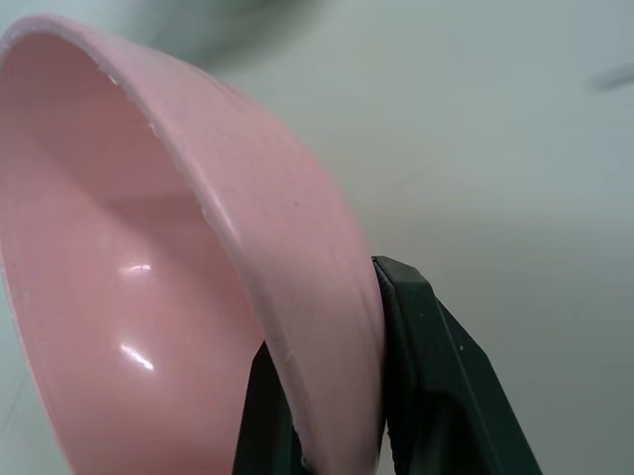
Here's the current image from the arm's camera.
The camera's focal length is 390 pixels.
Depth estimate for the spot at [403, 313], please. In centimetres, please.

~6.5 cm

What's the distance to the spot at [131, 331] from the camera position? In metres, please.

~0.166 m

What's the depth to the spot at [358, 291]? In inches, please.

~2.5 in

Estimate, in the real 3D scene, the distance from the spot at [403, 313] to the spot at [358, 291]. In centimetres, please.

~0.8 cm

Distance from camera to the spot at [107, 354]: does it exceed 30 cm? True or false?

false

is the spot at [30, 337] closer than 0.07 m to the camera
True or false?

false

